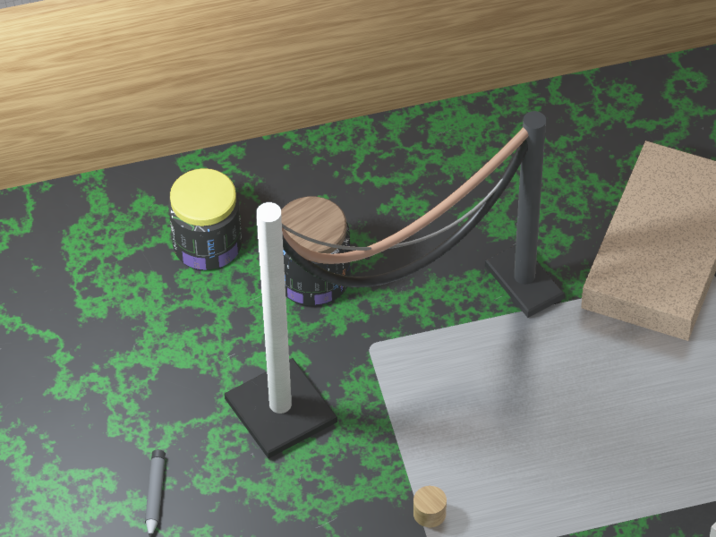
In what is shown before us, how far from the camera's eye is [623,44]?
11.266 feet

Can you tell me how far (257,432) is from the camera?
3.117m

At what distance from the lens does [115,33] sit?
10.436 ft

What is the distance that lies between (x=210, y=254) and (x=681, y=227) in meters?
0.562

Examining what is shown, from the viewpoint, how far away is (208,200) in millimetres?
3210

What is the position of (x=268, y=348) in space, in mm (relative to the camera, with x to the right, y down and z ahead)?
(-99, 89, 3033)

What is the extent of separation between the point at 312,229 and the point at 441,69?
33.1 cm

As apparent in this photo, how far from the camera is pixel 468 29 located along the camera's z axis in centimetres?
333.5

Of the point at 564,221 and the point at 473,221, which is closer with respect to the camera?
the point at 473,221

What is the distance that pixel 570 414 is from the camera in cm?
314.4

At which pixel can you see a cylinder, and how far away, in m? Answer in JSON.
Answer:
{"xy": [430, 507], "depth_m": 3.038}

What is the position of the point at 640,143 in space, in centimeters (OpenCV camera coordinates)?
(35.1, -15.5, 338.4)

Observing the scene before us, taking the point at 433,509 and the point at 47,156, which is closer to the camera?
the point at 433,509

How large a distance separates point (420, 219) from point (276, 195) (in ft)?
1.170

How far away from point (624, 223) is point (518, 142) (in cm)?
28.9

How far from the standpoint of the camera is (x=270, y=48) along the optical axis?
10.732ft

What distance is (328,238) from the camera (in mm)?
3165
